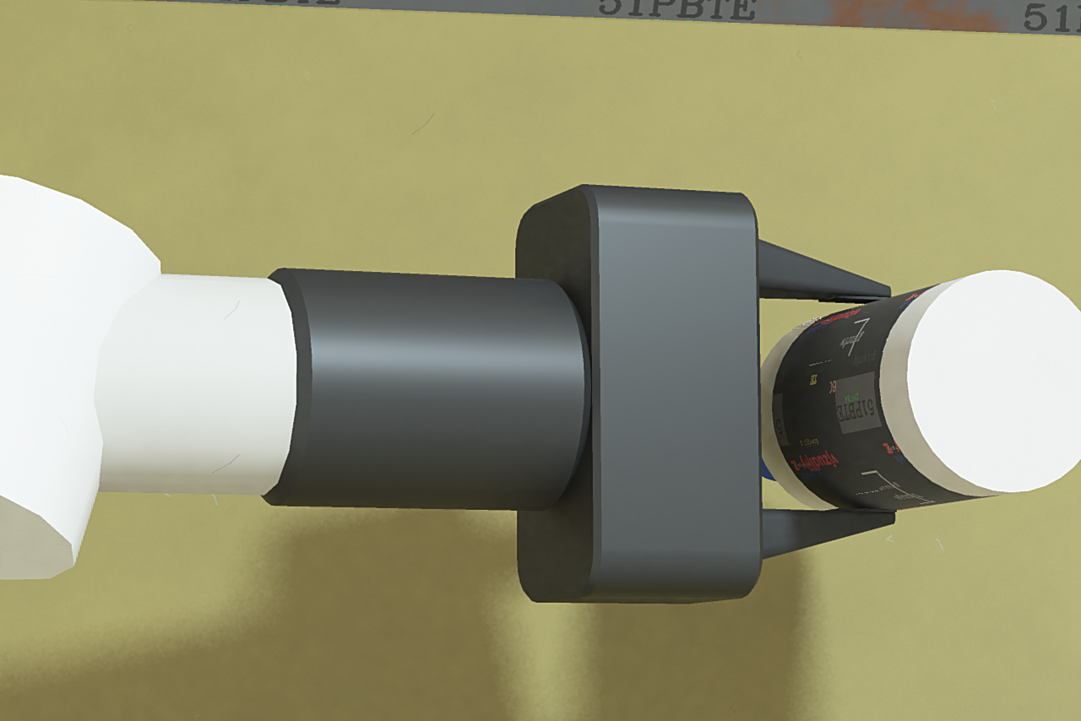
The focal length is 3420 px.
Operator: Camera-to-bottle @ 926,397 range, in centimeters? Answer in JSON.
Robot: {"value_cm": 82.4}
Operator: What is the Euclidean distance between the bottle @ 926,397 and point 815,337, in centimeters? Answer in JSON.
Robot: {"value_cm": 6.7}
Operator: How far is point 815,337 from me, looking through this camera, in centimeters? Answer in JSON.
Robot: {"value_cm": 88.6}
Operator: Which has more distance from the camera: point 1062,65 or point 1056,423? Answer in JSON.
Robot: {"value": "point 1062,65"}
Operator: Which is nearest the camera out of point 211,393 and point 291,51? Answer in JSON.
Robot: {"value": "point 211,393"}
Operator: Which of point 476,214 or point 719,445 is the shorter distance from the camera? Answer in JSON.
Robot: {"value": "point 719,445"}
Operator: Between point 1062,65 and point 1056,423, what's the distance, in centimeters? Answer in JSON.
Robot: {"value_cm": 23.7}
